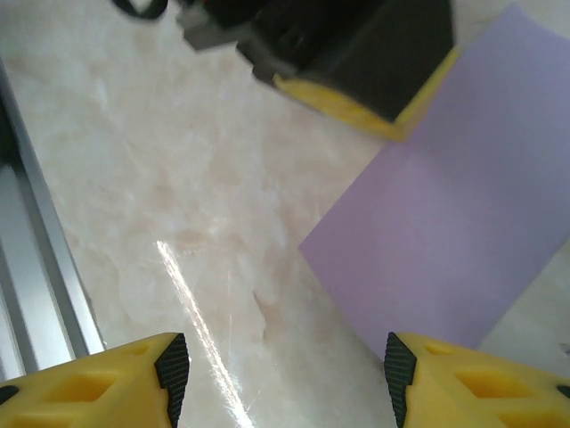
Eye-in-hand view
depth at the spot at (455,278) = 16.9 centimetres
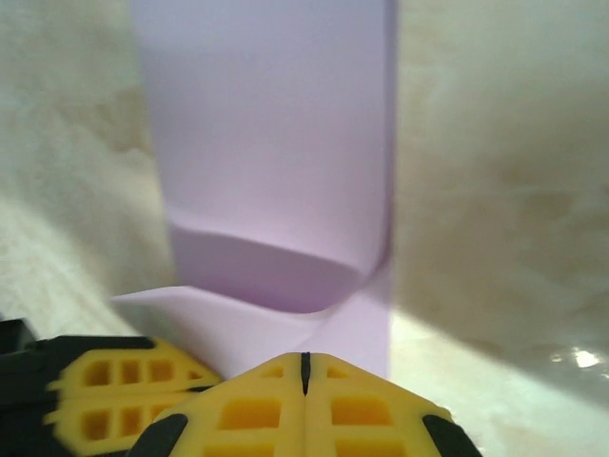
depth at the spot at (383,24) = 8.6 centimetres
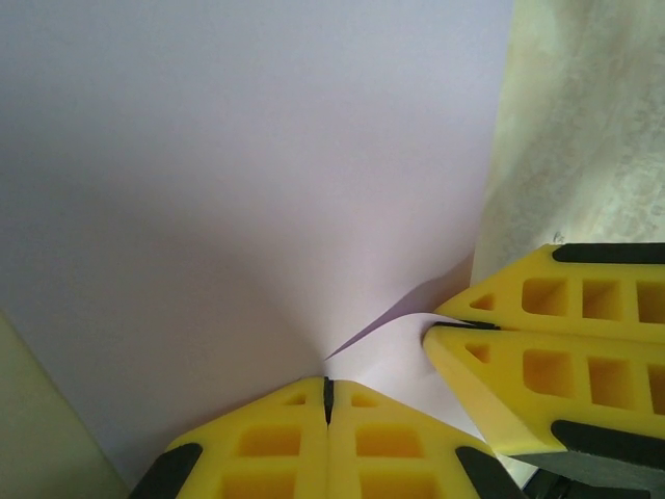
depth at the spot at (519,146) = 12.4 centimetres
